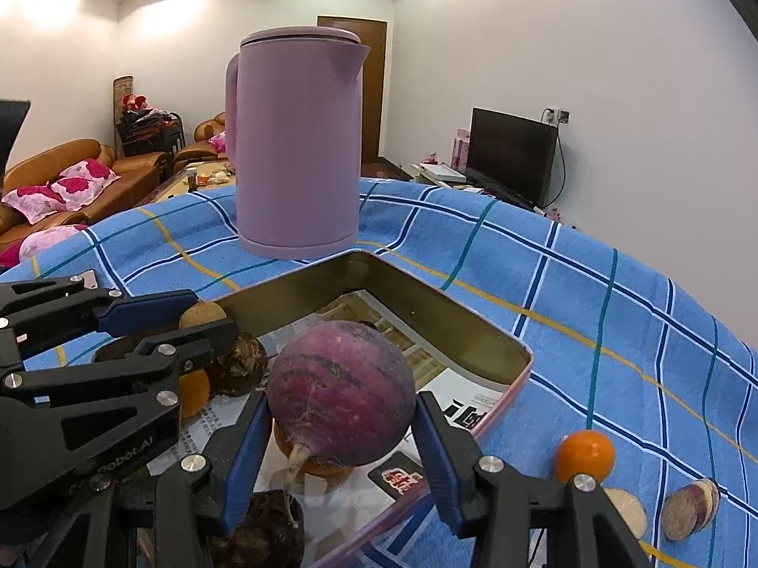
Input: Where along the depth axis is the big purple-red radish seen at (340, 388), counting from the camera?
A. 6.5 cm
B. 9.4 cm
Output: B.
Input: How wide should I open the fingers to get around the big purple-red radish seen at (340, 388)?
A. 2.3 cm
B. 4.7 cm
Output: B.
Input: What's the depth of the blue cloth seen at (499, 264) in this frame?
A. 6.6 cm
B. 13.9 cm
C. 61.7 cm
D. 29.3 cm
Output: D.
